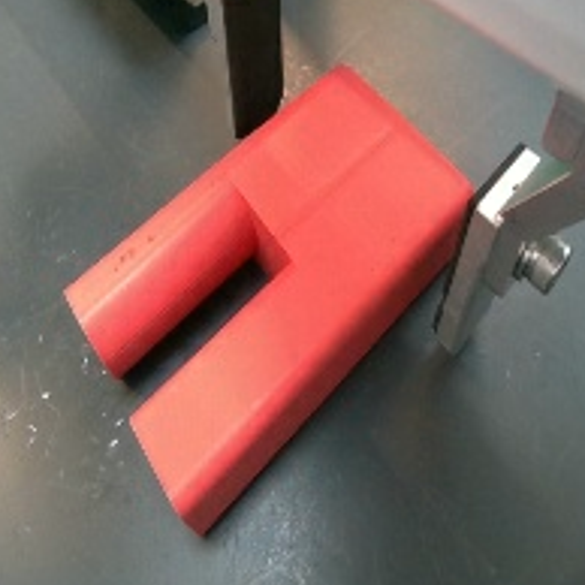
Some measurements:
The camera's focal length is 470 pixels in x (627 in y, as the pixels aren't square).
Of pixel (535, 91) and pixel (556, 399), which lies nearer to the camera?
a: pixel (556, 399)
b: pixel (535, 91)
a
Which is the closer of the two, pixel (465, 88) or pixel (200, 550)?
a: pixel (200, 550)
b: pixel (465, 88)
a
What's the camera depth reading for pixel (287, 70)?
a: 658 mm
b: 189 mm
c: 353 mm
b
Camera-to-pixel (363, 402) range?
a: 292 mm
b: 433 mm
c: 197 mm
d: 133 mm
d
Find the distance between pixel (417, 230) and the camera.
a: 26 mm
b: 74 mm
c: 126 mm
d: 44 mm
c
